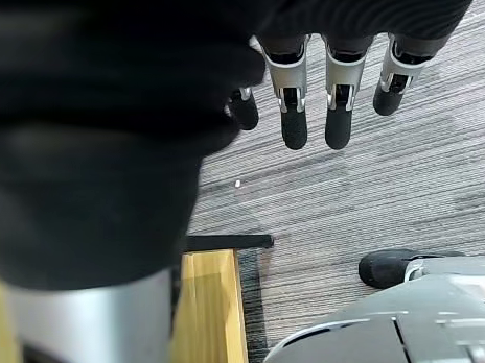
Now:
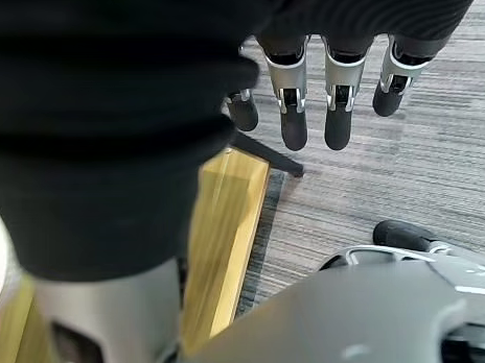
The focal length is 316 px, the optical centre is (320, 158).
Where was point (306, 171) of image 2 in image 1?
[275, 238]
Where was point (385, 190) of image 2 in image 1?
[353, 226]
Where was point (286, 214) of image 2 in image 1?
[272, 288]
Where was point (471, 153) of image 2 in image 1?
[414, 162]
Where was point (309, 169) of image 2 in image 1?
[277, 235]
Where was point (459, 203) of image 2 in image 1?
[423, 212]
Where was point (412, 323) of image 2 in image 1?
out of view
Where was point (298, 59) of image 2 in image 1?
on the gripper
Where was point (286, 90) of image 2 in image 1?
on the gripper
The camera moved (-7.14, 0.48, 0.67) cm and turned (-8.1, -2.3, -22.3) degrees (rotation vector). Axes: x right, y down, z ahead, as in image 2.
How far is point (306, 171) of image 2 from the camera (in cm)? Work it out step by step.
Match in image 1: (275, 238)
Lens distortion: small
Corrected for the turn = (275, 238) rotated by (8.1, 2.3, 22.3) degrees = (271, 173)
Parallax in x = 271 - 306 = -35 px
Pixels from centre = 271 - 320 = -49 px
Depth = (focal length * move right - pixels from centre * move ahead) / parallax = (316 * (-7.14) - (-49) * 0.67) / (-35) = (-2256.24 - (-32.83)) / (-35) = -2223.41 / (-35) = 63.5 cm
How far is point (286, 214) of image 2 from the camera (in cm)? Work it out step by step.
Match in image 1: (272, 288)
Lens distortion: small
Corrected for the turn = (272, 288) rotated by (8.1, 2.3, 22.3) degrees = (251, 215)
Parallax in x = 251 - 286 = -35 px
Pixels from centre = 251 - 320 = -69 px
Depth = (focal length * move right - pixels from centre * move ahead) / parallax = (316 * (-7.14) - (-69) * 0.67) / (-35) = (-2256.24 - (-46.23)) / (-35) = -2210.01 / (-35) = 63.1 cm
